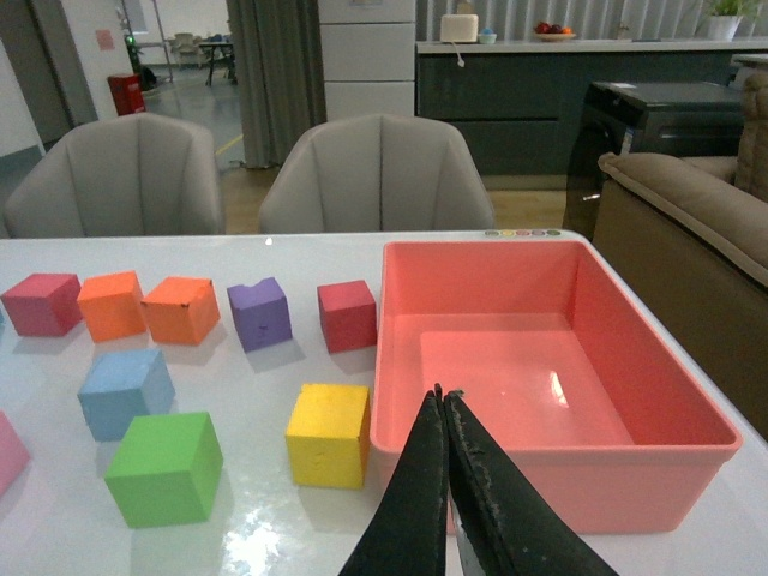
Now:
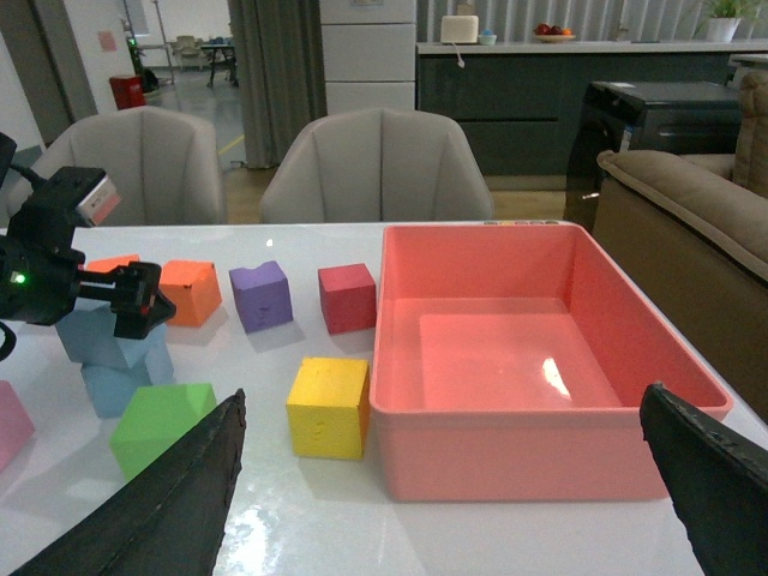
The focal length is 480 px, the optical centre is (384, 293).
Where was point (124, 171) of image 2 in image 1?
[121, 179]
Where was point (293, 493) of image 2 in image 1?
[292, 525]
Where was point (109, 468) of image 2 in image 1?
[105, 498]
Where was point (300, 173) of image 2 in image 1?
[299, 181]
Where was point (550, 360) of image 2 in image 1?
[553, 381]
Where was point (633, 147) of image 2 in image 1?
[634, 149]
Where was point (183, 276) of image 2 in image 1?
[180, 295]
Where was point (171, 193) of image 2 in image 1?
[168, 201]
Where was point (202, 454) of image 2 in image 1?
on the gripper
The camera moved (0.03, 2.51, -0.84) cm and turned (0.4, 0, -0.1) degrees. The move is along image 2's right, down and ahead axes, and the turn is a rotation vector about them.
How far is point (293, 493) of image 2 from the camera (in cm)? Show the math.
Same point in image 1: (292, 525)
Lens distortion: small
Corrected for the turn = (292, 525) rotated by (-0.4, 0, 0.1) degrees = (291, 529)
Shift in y = 529 − 493 = 36 px
Pixels from centre = 529 − 293 = 236 px
Depth = (focal length × move down − pixels from centre × move ahead) ÷ shift = (480 × 2.51 − 236 × (-0.84)) ÷ 36 = (1204.8 − (-198.24)) ÷ 36 = 1403.04 ÷ 36 = 39.0 cm
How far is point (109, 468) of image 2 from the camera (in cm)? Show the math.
Same point in image 1: (105, 498)
Lens distortion: small
Corrected for the turn = (105, 498) rotated by (-0.4, 0, 0.1) degrees = (104, 501)
Shift in y = 501 − 468 = 33 px
Pixels from centre = 501 − 293 = 208 px
Depth = (focal length × move down − pixels from centre × move ahead) ÷ shift = (480 × 2.51 − 208 × (-0.84)) ÷ 33 = (1204.8 − (-174.72)) ÷ 33 = 1379.52 ÷ 33 = 41.8 cm
